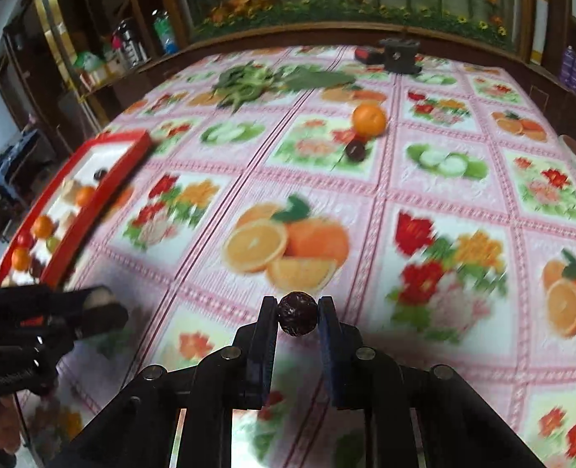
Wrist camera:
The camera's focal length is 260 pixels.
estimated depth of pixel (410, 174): 201 millimetres.
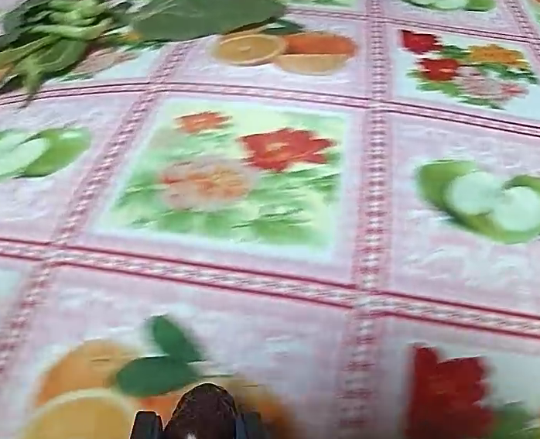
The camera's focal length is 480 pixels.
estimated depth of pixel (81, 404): 132 millimetres.
